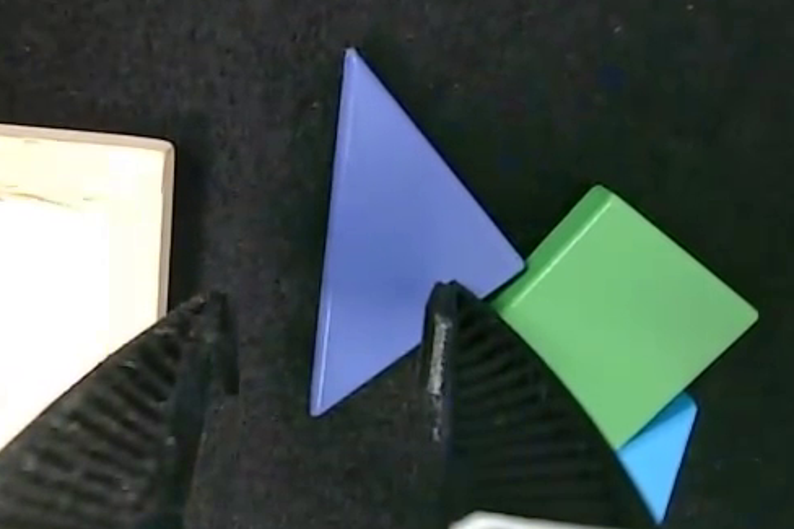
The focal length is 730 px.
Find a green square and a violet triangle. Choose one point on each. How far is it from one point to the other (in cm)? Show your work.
Green square: at (627, 310), depth ≈ 12.7 cm
Violet triangle: at (397, 236), depth ≈ 12.5 cm
Gap in the image plane ≈ 4.2 cm
Depth gap = 12.7 - 12.5 = 0.2 cm
Total distance = √(gap in the image plane² + depth gap²) = √(4.2² + 0.2²) = 4.2 cm
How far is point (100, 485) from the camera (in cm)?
8.5
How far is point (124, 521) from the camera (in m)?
0.081
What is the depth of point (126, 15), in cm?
12.5
